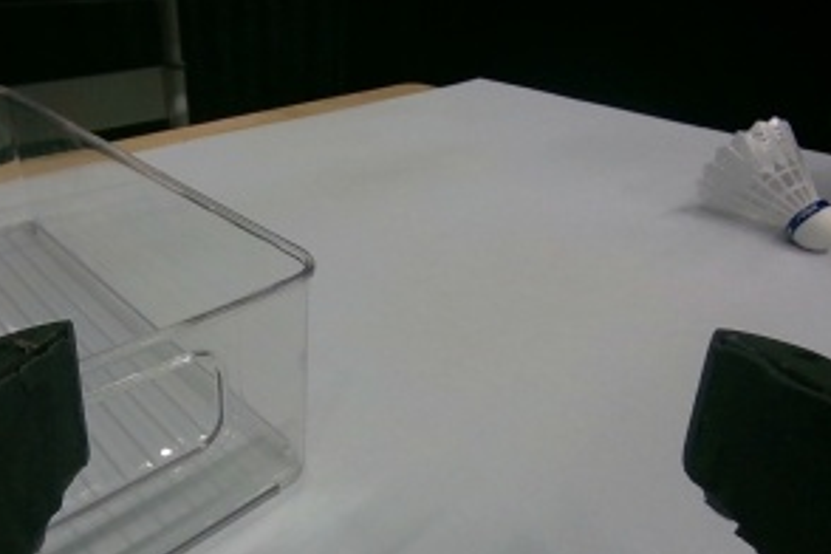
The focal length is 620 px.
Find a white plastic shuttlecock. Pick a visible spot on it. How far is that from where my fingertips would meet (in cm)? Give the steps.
Where the fingertips would meet: at (380, 366), depth: about 11.4 cm
White plastic shuttlecock: at (758, 185), depth: about 37.1 cm
Forward = object depth - fingertip depth = 37.1 - 11.4 = 25.7 cm
Right of the fingertips: about 25.3 cm
Down from the fingertips: about -9.3 cm
Distance = sqrt(forward^2 + right^2 + down^2) = sqrt(25.7^2 + 25.3^2 + (-9.3)^2) = 37.2 cm
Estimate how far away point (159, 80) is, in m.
2.018
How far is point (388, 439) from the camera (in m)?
0.221
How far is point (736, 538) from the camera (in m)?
0.189
